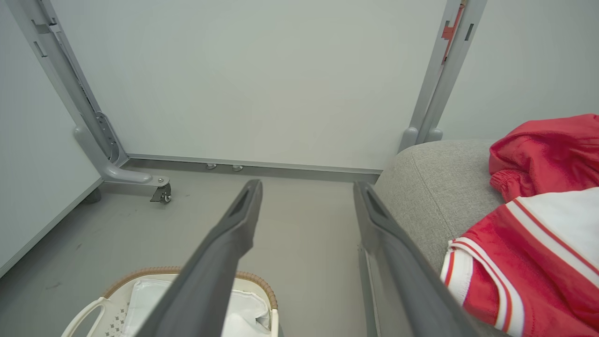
plain red garment in view = yes
distance from camera to the spot at (x=295, y=131) = 69 cm
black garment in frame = no
